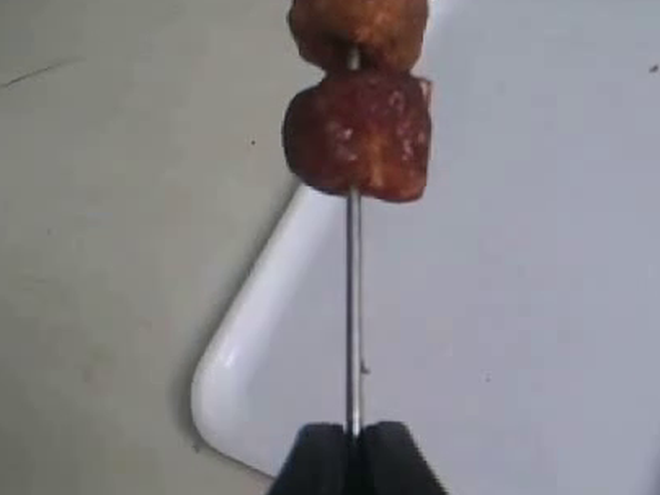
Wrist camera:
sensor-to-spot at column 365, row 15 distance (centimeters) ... 11.1
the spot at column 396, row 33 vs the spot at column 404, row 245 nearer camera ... spot at column 396, row 33
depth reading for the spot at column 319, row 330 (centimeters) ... 32.1
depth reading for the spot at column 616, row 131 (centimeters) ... 31.6
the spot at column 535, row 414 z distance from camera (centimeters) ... 26.9
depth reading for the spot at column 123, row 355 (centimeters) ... 35.8
